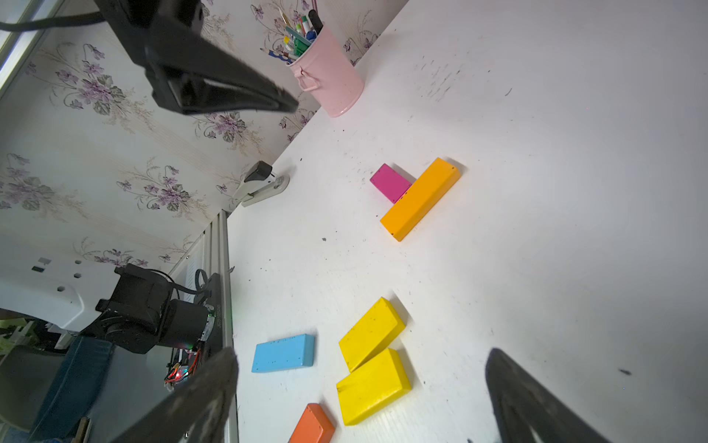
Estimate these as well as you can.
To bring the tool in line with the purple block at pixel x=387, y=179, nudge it right.
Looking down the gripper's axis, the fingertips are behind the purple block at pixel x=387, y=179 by 0.226 metres.
